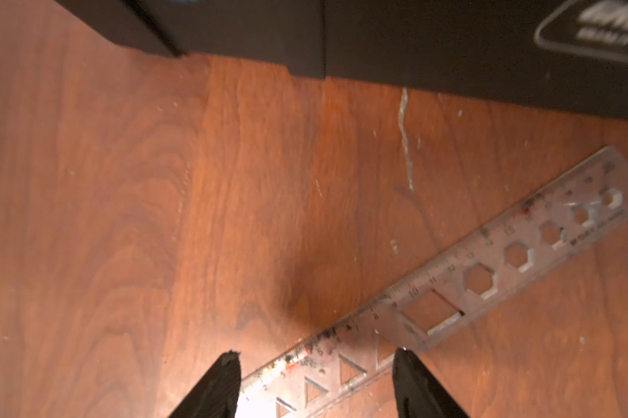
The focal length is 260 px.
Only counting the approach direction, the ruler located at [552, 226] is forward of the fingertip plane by 4.3 centimeters.
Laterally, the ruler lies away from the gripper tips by 10.4 centimeters right.
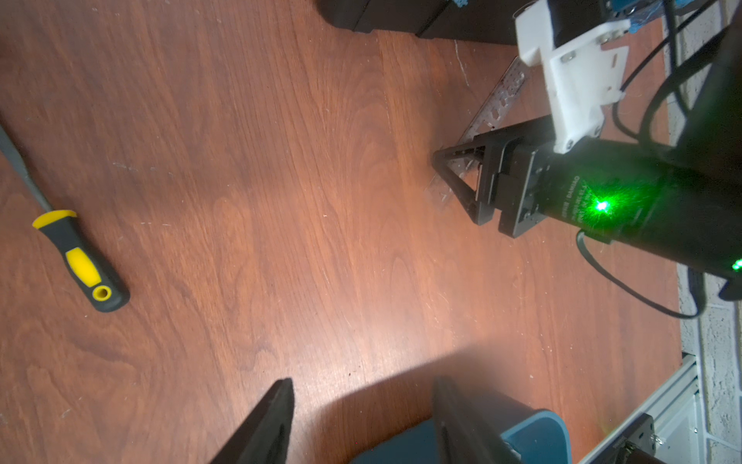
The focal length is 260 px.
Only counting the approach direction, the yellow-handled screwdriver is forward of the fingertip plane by 6.5 centimeters.
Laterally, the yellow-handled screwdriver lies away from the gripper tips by 16.2 centimeters left.
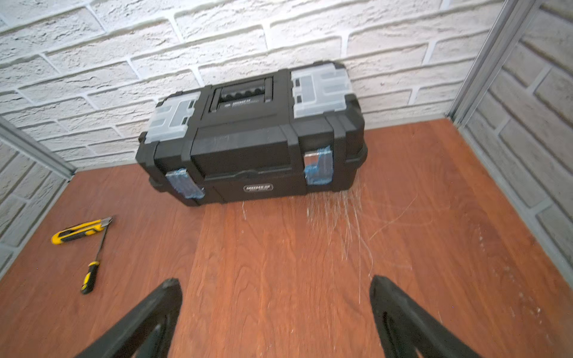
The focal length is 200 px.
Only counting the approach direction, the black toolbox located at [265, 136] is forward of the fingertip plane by 24.3 centimeters.
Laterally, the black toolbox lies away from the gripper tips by 2.3 centimeters left.
